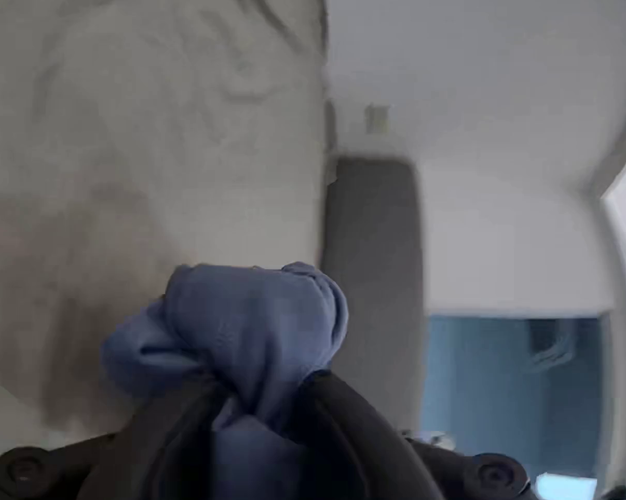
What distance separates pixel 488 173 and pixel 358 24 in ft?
3.70

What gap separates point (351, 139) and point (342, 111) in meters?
0.18

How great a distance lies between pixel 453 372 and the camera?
2.08 metres

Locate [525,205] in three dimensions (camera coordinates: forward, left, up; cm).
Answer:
(155.8, -134.6, 25.0)

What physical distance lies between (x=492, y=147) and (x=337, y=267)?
1091 mm

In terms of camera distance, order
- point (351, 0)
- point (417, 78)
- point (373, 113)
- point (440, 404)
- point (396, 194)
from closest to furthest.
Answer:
point (351, 0)
point (417, 78)
point (373, 113)
point (396, 194)
point (440, 404)

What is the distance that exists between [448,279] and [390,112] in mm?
849

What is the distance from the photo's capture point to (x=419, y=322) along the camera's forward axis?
1166 mm

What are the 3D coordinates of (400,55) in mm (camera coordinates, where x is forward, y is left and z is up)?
(1063, -409, 819)

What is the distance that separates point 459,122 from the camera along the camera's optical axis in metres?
1.31

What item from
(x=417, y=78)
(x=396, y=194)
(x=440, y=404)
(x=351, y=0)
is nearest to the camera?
(x=351, y=0)

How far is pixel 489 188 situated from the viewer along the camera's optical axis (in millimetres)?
1611

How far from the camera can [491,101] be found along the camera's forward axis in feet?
3.82

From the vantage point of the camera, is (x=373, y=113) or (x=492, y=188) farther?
(x=492, y=188)

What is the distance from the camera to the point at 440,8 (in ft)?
2.76

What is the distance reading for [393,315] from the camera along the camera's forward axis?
1187mm

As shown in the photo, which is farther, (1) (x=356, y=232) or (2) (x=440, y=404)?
(2) (x=440, y=404)

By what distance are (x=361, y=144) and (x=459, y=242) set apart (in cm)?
73.3

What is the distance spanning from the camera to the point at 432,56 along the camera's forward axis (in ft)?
3.40

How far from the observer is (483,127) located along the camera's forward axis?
1299 mm

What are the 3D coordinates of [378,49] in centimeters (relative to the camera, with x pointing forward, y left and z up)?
(105.1, -31.1, 84.0)

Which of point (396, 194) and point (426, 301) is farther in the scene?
point (396, 194)

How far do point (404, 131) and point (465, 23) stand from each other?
0.64m
